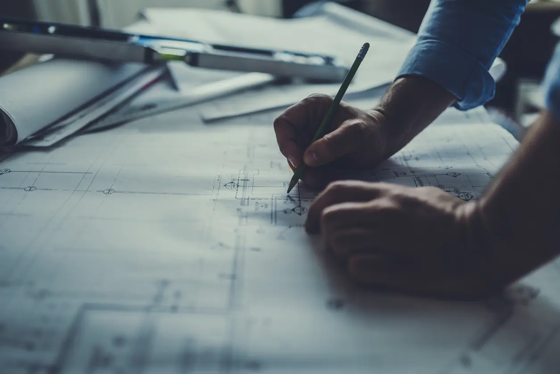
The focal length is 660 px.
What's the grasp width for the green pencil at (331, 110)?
0.6 centimeters
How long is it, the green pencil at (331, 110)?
17.2 centimeters
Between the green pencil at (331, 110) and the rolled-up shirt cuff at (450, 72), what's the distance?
14.8 centimeters
